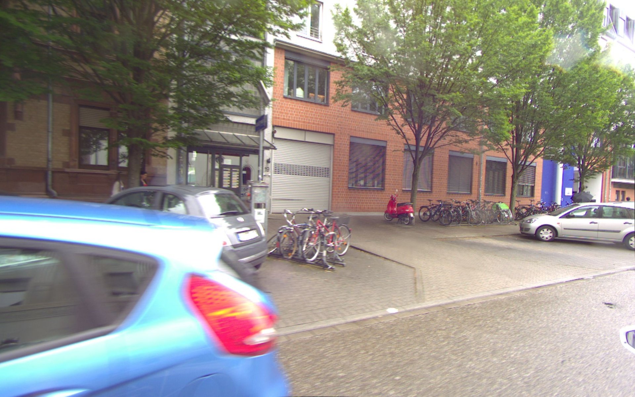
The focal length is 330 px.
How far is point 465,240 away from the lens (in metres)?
10.9

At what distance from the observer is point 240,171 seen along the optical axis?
14.0 m

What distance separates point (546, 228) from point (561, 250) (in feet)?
7.98

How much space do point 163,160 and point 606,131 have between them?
2319cm

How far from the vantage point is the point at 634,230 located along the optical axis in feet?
36.1

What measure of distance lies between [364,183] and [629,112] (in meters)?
16.3

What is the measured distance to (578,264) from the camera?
311 inches

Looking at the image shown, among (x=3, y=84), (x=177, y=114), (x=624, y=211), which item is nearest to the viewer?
(x=3, y=84)

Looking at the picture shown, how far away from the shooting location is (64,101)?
10.6 meters

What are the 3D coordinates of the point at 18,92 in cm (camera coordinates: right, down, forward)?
(-561, -194, 606)

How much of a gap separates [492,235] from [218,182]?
1096cm

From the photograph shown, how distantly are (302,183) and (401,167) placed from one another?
604cm

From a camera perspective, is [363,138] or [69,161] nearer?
[69,161]

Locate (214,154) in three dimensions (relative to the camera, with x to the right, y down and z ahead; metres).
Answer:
(-4.86, -2.08, 15.02)

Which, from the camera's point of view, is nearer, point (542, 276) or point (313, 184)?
point (542, 276)

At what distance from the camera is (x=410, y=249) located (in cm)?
842

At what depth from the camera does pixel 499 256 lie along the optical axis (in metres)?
8.28

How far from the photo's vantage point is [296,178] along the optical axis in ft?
49.7

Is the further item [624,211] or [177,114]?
[624,211]

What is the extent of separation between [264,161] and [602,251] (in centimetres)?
1217

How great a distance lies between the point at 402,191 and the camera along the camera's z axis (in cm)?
1817

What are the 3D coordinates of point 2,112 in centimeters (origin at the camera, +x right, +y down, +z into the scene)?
(-956, -255, 981)

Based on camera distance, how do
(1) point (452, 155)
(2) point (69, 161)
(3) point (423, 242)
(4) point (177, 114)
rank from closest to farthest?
(4) point (177, 114) < (3) point (423, 242) < (2) point (69, 161) < (1) point (452, 155)
